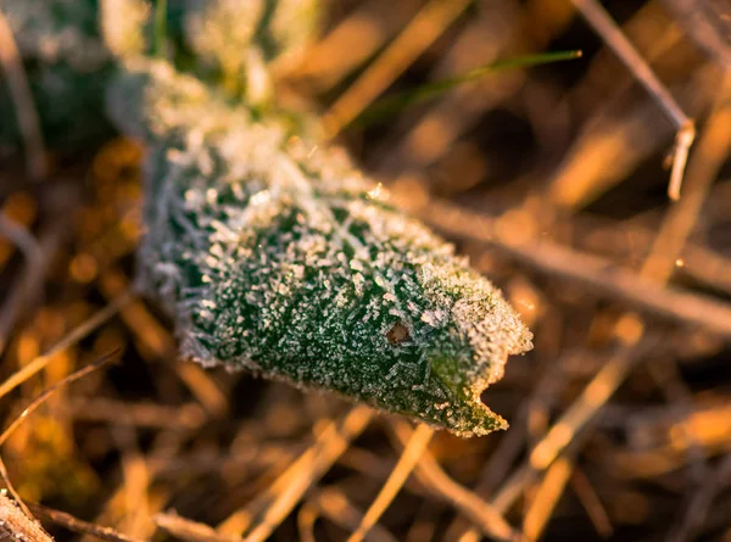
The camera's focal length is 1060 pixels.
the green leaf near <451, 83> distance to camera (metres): 0.09
